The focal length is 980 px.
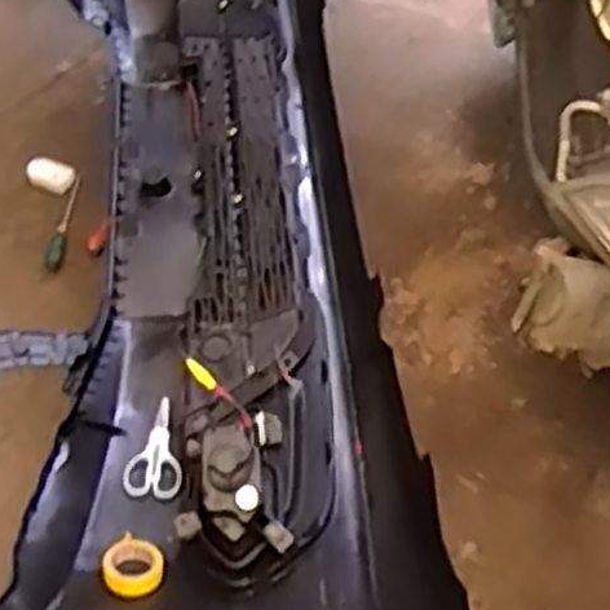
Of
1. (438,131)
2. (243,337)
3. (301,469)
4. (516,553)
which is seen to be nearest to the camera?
(301,469)

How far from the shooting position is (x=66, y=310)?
6.633ft

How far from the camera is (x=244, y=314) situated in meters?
1.49

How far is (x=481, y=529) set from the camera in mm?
1696

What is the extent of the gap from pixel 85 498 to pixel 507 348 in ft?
2.86

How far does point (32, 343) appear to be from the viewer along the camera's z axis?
136.5cm

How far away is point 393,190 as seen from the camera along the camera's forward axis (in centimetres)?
215.3

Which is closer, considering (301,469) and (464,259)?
(301,469)

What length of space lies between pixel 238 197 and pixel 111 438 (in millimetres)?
482

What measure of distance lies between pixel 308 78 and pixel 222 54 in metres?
0.18

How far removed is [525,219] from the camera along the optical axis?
205.1 cm

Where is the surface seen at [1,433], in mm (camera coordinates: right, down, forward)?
(-538, 226, 1751)

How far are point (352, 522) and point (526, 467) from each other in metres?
0.55

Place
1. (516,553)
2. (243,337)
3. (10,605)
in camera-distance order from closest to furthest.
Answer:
(10,605) → (243,337) → (516,553)

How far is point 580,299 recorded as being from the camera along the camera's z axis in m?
1.27

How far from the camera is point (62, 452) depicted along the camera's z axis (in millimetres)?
1333

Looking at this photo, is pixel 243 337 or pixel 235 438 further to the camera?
pixel 243 337

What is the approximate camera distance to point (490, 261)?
2005mm

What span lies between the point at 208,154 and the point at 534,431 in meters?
0.73

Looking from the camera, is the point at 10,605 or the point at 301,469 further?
the point at 301,469

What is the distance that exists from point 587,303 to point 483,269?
2.365 feet

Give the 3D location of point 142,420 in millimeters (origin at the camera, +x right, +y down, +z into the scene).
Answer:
(-231, 161, 1417)

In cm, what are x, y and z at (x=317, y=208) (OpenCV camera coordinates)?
(2.0, -16.1, 163.9)
